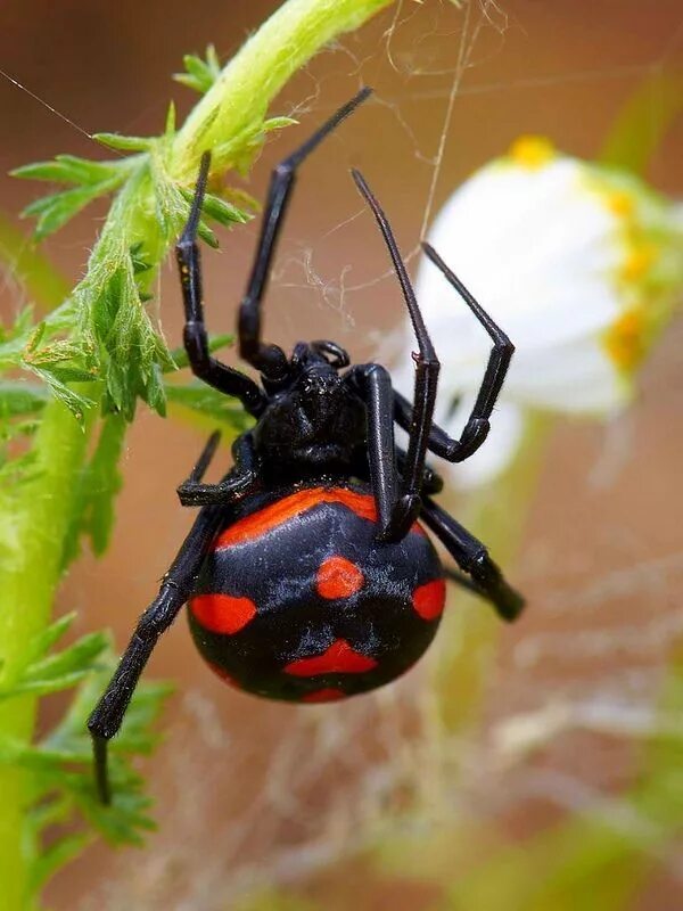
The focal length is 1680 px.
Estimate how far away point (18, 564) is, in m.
0.064
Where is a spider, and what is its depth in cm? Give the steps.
Position in the image: (315, 503)
Opposite edges: (281, 697), (367, 88)
Span in pixels = √((367 − 281)² + (697 − 88)²) = 615 px
Physical span ≈ 2.4 cm
Distance = focal length × physical span / span in pixels = 1680 × 2.4 / 615 = 6.6 cm
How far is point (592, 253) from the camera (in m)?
0.086
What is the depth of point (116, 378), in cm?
5.9
